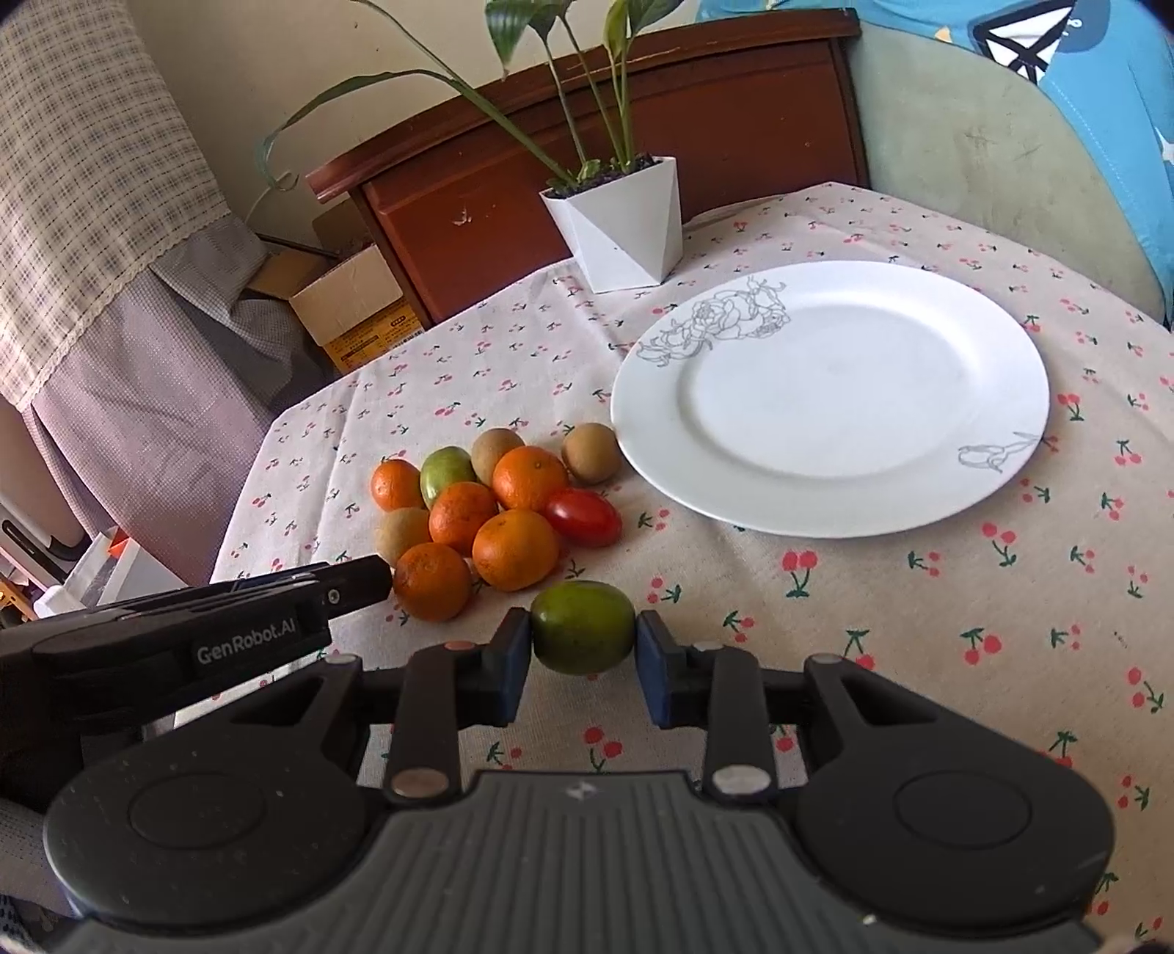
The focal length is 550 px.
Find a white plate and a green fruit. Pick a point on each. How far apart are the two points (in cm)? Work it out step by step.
White plate: at (830, 500), depth: about 17.5 cm
Green fruit: at (582, 626), depth: about 13.5 cm
Difference in the image plane: about 9.1 cm
Depth difference = 17.5 - 13.5 = 4.0 cm
Straight-line distance = sqrt(difference in the image plane^2 + depth difference^2) = sqrt(9.1^2 + 4.0^2) = 9.9 cm
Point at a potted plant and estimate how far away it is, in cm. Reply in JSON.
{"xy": [624, 213], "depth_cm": 33.3}
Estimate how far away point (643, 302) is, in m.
0.347
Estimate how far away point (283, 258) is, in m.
0.628
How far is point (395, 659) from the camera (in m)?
0.206
